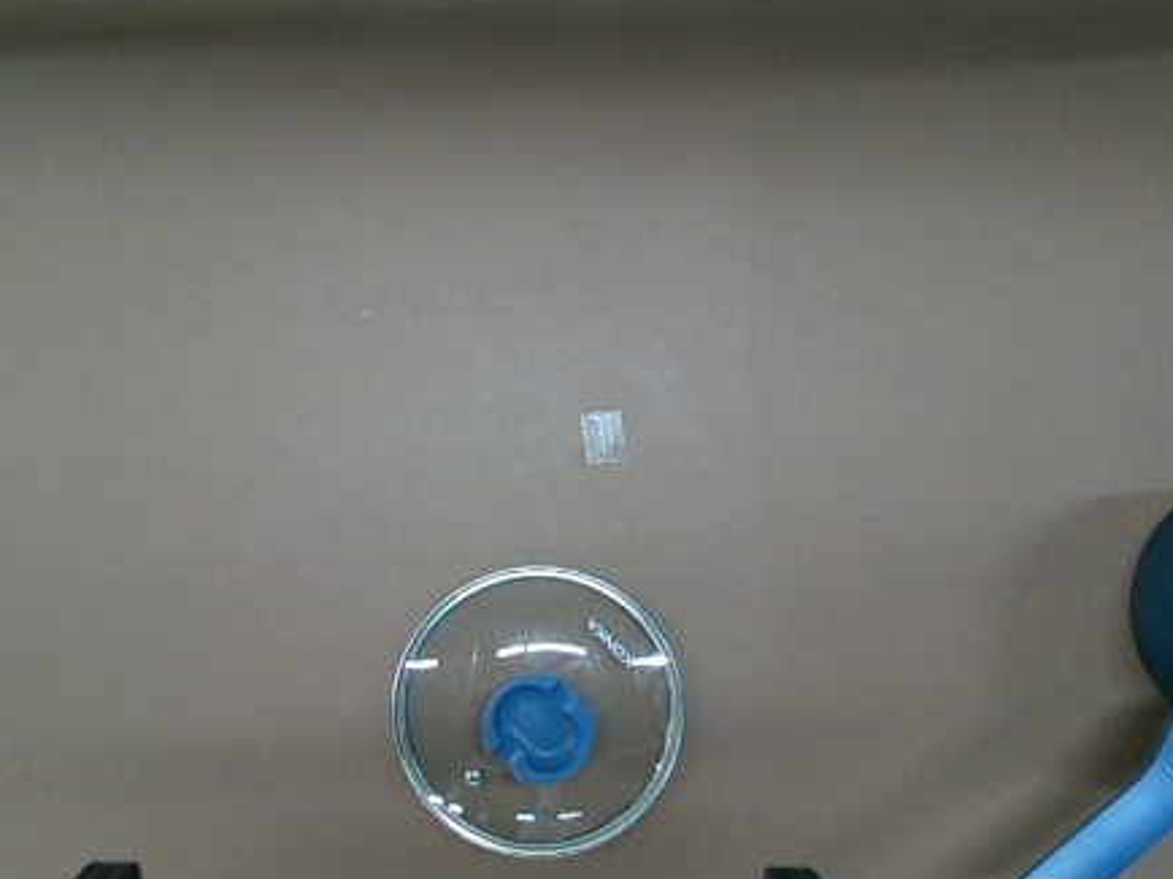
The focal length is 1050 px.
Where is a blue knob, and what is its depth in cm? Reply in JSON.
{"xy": [541, 728], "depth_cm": 58.0}
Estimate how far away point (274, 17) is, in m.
0.642
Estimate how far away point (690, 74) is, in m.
0.638
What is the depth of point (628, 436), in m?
0.632
